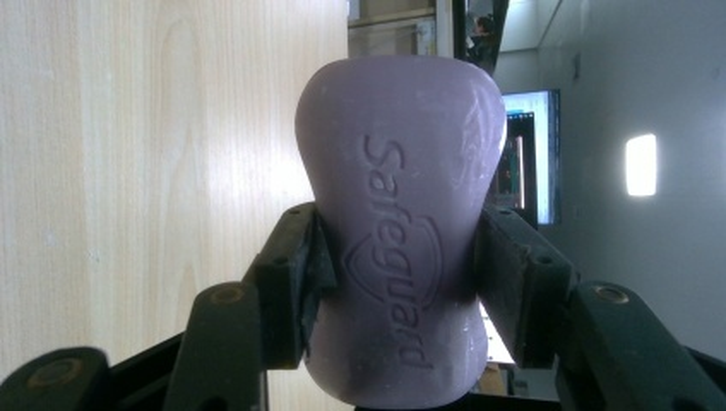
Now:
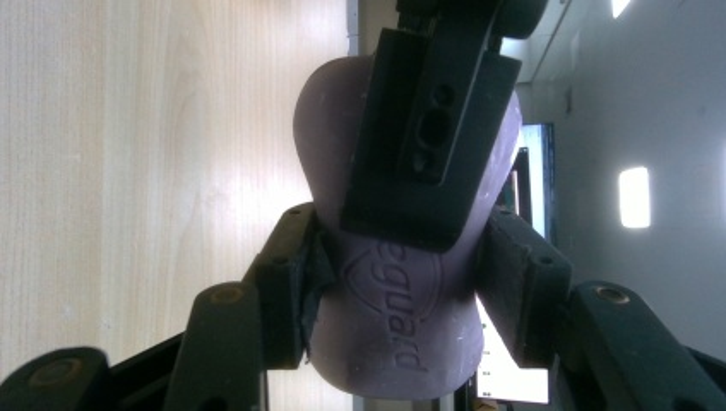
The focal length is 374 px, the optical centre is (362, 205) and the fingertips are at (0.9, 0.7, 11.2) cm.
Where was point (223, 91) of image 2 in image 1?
[212, 24]
